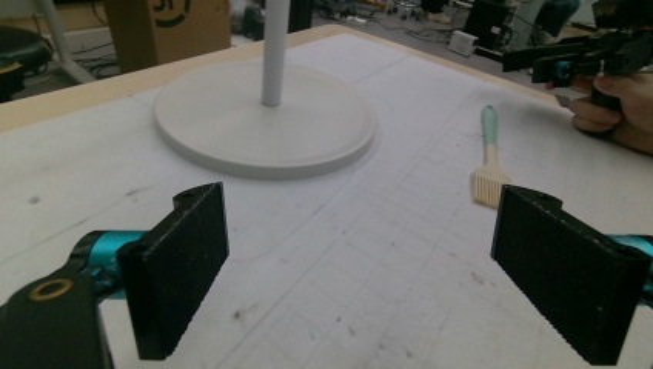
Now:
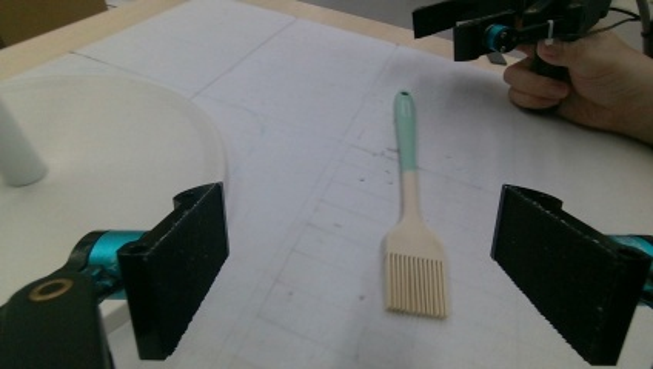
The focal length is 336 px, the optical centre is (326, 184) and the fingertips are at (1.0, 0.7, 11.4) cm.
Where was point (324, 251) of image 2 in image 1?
[435, 170]
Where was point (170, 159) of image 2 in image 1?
[344, 111]
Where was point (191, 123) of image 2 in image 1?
[353, 97]
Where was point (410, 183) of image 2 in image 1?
[491, 150]
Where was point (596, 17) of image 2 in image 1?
[641, 64]
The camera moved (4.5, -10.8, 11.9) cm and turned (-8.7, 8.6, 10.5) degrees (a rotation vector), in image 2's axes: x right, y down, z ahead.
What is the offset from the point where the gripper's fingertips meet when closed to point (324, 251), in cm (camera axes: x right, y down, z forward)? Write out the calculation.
Same point in image 1: (435, 170)
Lens distortion: small
Corrected for the turn = (435, 170) rotated by (8.7, -8.6, -10.5) degrees = (374, 105)
Parallax in y = 105 - 251 = -146 px
Pixels from centre = 105 - 184 = -79 px
Depth = (focal length × move down - pixels from centre × move ahead) / parallax = (336 × (-10.8) - (-79) × 11.9) / (-146) = (-3628.8 - (-940.1)) / (-146) = -2688.7 / (-146) = 18.4 cm
Right of the camera = (x - centre x) × depth / focal length = (324 - 326) × 18.4 / 336 = -0.1 cm
Down from the camera = (y - centre y) × depth / focal length = (251 - 184) × 18.4 / 336 = 3.7 cm
Offset = (right, down, depth) - fingertips = (-0.1, 3.7, 18.4) - (1.0, 0.7, 11.4) = (-1.1, 3.0, 7.0) cm
Between the fingers? no
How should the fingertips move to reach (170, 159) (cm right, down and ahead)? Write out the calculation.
Same point in image 1: (344, 111)
Lens distortion: small
Corrected for the turn = (344, 111) rotated by (8.7, -8.6, -10.5) degrees = (274, 57)
Parallax in x = 274 - 170 = 104 px
Pixels from centre = 274 - 326 = -52 px
Depth = (focal length × move right - pixels from centre × move ahead) / parallax = (336 × 4.5 - (-52) × 11.9) / 104 = (1512 - (-618.8)) / 104 = 2130.8 / 104 = 20.5 cm
Right of the camera = (x - centre x) × depth / focal length = (170 - 326) × 20.5 / 336 = -9.5 cm
Down from the camera = (y - centre y) × depth / focal length = (159 - 184) × 20.5 / 336 = -1.5 cm
Offset = (right, down, depth) - fingertips = (-9.5, -1.5, 20.5) - (1.0, 0.7, 11.4) = (-10.5, -2.2, 9.1) cm
Between the fingers? no
